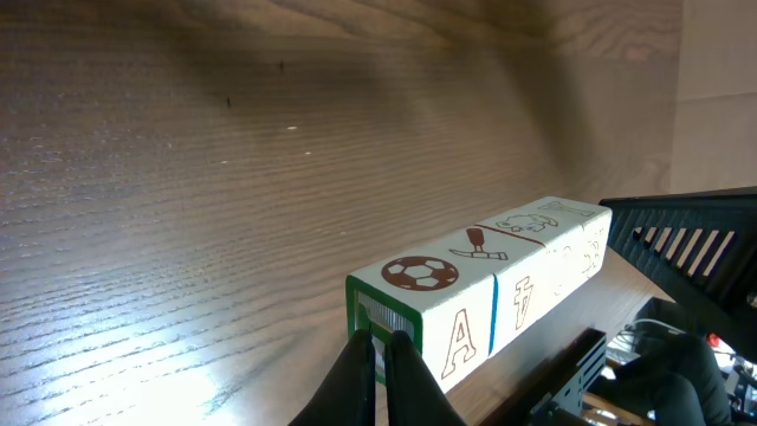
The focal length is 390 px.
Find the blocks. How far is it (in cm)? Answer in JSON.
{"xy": [509, 284], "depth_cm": 11.1}
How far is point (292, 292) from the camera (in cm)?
23.9
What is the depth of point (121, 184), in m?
0.174
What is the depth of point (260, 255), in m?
0.223
